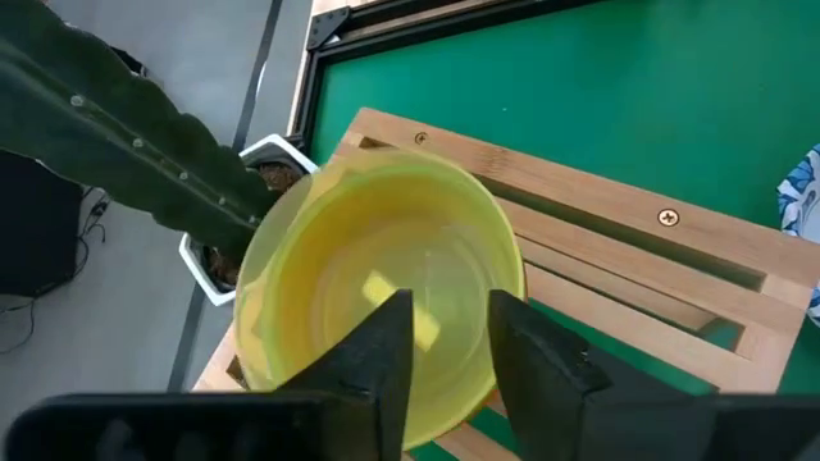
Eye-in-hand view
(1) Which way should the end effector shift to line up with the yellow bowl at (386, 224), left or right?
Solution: My answer: left.
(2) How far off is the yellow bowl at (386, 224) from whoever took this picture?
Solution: I'd say 203 millimeters.
